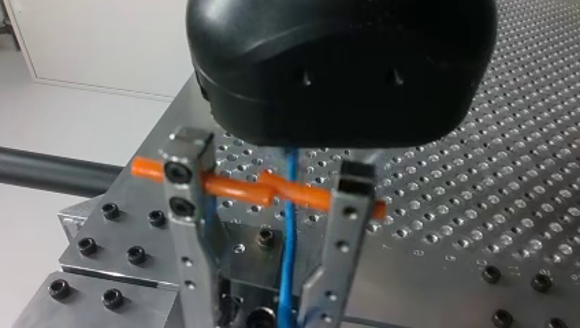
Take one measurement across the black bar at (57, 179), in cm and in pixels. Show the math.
Actual size ≈ 2.8 cm
Edges: (56, 192), (61, 158)
Size in the image = √((61 - 56)² + (192 - 158)²) = 34 px
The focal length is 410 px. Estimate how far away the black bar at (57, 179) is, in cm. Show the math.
Distance = focal length · actual size / size in the image = 410 · 2.8 / 34 = 33.8 cm
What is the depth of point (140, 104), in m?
1.55
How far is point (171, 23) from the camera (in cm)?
136.8
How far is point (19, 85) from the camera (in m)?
1.57
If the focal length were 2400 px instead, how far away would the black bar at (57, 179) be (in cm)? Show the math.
Distance = focal length · actual size / size in the image = 2400 · 2.8 / 34 = 197.6 cm
